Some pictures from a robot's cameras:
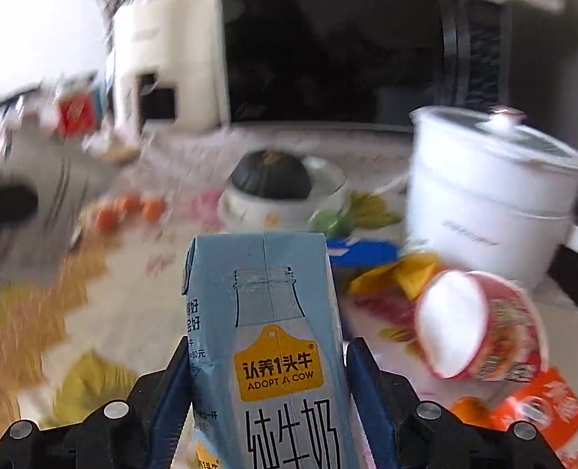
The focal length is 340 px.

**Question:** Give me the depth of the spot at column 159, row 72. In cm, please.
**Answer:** 54.9

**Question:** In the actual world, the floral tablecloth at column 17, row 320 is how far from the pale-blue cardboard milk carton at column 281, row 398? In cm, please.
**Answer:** 40.9

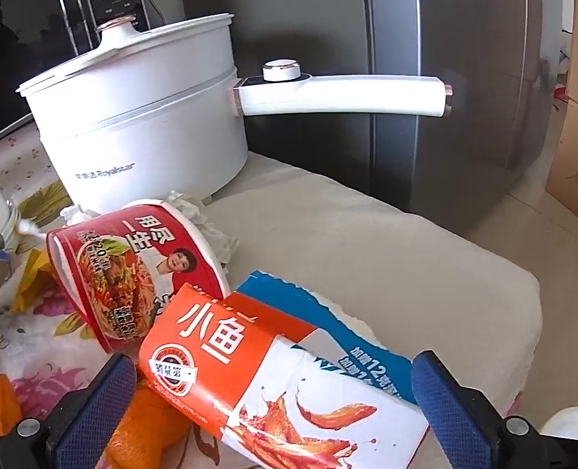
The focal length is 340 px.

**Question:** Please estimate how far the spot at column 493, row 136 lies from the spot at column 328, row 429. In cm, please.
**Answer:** 60.4

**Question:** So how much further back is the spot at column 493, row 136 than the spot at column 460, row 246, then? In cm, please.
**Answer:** 27.2

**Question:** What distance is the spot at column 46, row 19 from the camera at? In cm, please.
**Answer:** 30.1

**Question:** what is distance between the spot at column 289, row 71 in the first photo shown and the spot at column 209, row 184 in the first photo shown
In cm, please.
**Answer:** 25.0

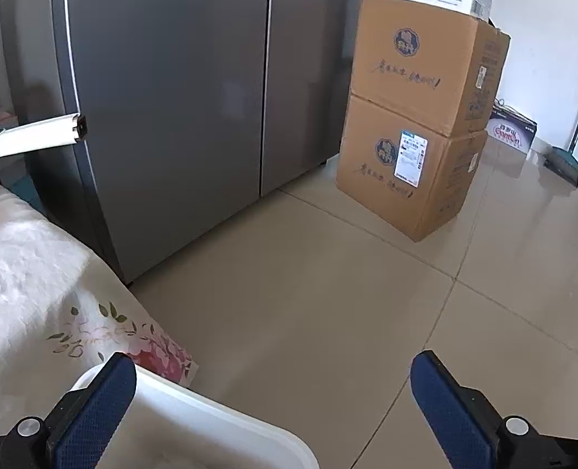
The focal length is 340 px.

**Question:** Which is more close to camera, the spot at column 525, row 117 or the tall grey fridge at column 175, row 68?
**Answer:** tall grey fridge at column 175, row 68

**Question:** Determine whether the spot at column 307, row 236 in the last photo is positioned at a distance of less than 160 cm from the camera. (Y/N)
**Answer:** Y.

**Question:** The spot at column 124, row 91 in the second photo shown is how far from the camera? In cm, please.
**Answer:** 22.7

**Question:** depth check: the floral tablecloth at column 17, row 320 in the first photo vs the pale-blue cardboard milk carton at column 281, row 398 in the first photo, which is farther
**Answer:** floral tablecloth

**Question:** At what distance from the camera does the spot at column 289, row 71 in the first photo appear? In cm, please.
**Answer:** 47.4

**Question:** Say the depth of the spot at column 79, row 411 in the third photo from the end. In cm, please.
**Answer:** 22.8

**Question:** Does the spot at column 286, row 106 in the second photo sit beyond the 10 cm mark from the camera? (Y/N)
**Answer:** Y.

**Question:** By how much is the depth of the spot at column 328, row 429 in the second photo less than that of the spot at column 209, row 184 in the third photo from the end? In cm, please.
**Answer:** 49.7

